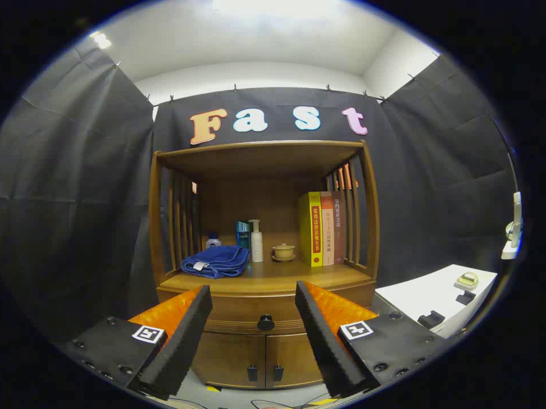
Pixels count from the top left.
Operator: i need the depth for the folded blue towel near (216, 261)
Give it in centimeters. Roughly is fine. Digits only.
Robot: 53
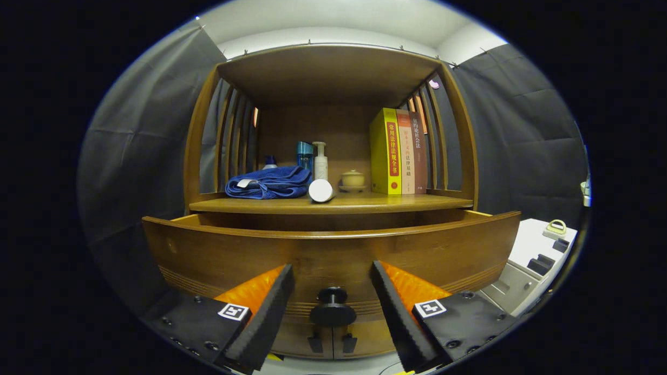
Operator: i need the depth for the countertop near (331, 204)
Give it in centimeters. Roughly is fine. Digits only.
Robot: 29
